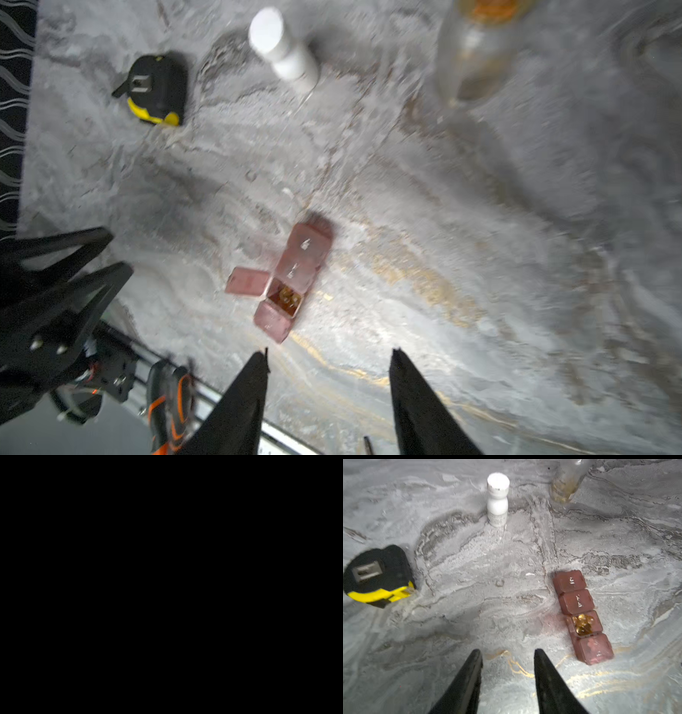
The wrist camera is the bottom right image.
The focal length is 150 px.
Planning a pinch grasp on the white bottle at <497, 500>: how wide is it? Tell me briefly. 1.2 inches, roughly.
